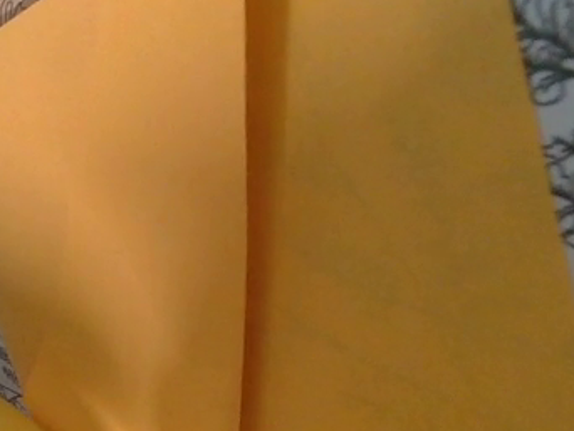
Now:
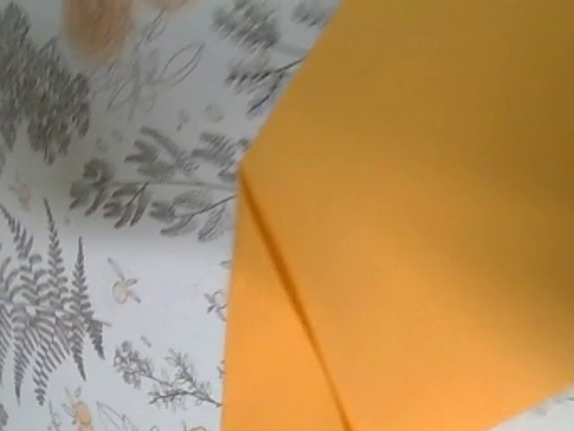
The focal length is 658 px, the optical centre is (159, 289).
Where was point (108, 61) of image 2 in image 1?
out of view
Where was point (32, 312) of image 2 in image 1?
out of view
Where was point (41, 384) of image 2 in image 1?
out of view
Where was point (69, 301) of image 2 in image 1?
out of view
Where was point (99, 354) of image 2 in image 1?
out of view
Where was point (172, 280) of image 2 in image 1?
out of view
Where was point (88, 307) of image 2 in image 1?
out of view
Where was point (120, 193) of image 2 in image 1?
out of view
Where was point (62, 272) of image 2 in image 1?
out of view
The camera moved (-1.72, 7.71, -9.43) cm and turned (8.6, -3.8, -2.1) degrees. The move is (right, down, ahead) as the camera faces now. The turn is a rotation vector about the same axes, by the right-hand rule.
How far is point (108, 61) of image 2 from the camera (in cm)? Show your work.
Same point in image 1: out of view, so can't triangulate
Depth: about 23.1 cm
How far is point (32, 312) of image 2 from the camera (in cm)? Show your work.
Same point in image 1: out of view, so can't triangulate
Depth: about 30.4 cm
